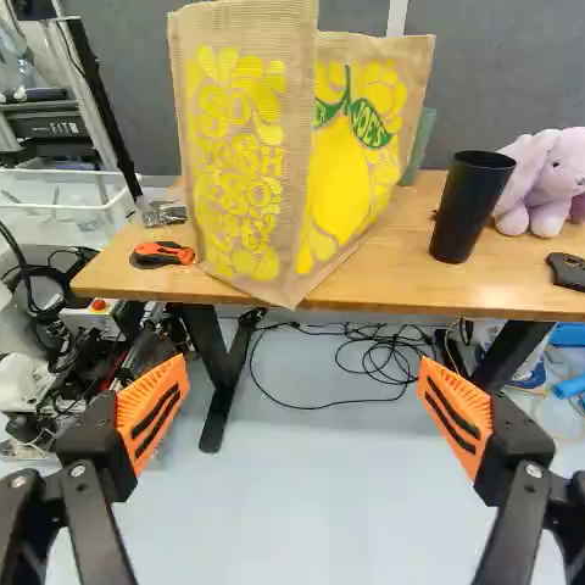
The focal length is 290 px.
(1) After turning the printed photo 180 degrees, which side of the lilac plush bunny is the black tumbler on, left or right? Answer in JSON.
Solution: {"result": "right"}
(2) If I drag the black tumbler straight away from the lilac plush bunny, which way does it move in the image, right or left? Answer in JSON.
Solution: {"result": "left"}
